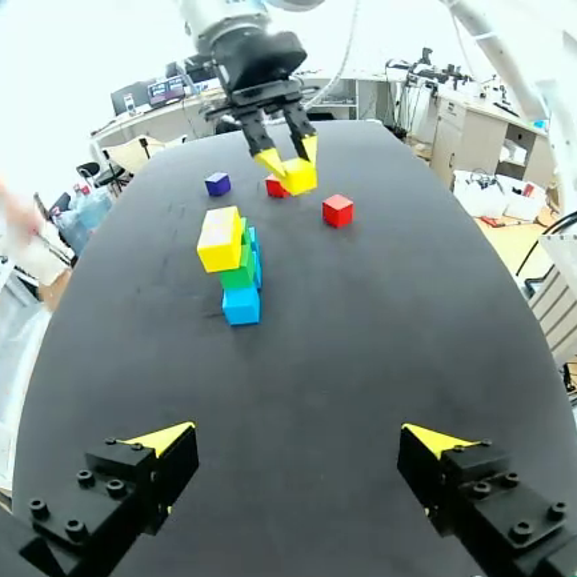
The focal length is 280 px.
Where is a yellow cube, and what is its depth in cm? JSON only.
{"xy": [220, 240], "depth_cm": 22.5}
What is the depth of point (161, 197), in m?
0.470
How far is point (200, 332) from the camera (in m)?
0.283
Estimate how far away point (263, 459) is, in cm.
21.0
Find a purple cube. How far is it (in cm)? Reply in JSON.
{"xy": [217, 183], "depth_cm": 41.4}
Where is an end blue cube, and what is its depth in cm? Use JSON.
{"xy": [240, 303], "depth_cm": 26.1}
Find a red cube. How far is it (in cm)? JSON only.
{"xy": [339, 209], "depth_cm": 33.5}
